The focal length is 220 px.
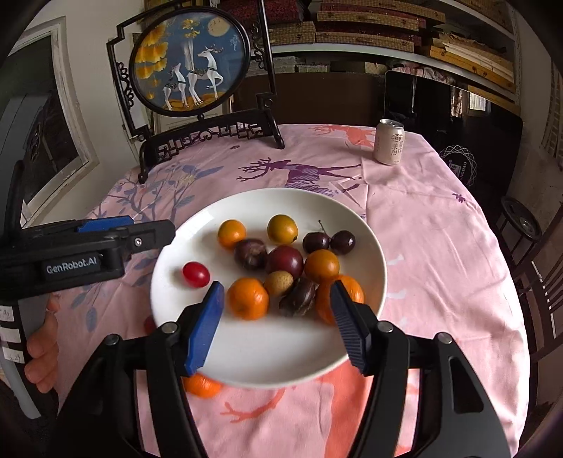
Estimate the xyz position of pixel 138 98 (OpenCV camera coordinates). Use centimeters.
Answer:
(-34.8, -32.7, 38.0)

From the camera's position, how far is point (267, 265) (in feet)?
0.72

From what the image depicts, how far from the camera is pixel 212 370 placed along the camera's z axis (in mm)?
145

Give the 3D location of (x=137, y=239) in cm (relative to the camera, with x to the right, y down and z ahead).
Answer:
(-8.8, 0.6, 11.4)

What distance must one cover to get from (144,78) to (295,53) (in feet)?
3.10

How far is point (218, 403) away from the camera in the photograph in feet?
0.47

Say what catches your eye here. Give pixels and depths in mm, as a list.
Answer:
- white plate (267, 367): 161 mm
- dark passion fruit (250, 254): 238 mm
- black stand (192, 64): 376 mm
- drink can (390, 142): 371 mm
- tan longan (278, 282): 189 mm
- red cherry tomato (196, 273): 218 mm

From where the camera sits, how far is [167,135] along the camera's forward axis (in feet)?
1.57

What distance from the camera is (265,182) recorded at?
37.8 cm

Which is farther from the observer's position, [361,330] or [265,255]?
[265,255]

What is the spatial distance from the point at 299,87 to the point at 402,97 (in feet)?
1.77

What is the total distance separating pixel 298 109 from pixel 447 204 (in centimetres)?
99.1

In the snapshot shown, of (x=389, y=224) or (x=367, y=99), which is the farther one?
(x=367, y=99)

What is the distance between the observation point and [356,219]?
0.25 m

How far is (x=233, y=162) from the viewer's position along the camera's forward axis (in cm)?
45.9

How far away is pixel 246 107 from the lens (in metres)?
1.11

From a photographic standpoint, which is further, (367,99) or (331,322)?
(367,99)

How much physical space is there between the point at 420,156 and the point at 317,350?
0.49 m
